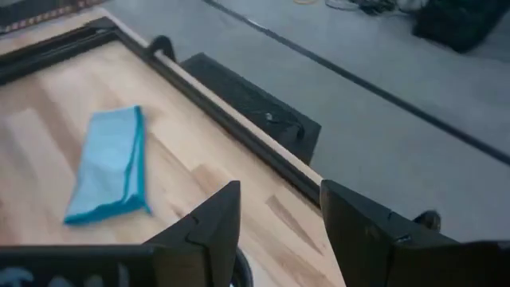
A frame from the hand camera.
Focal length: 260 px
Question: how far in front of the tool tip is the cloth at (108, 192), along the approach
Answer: Approx. 0.223 metres

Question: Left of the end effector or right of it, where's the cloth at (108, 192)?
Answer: Left

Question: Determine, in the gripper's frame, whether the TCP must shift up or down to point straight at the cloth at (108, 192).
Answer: Down

